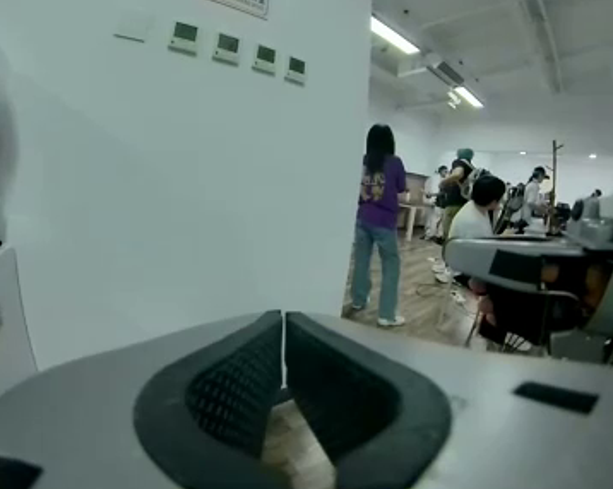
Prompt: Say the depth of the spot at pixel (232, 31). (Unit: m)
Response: 0.611 metres

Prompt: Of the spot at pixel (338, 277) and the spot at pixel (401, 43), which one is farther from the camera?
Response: the spot at pixel (401, 43)

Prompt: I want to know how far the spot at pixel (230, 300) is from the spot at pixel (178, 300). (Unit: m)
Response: 0.181 metres

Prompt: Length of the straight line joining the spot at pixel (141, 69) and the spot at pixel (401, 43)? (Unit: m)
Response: 3.498 metres

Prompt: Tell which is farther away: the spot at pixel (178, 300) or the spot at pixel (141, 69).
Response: the spot at pixel (178, 300)

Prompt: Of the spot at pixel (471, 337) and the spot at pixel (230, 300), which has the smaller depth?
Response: the spot at pixel (230, 300)

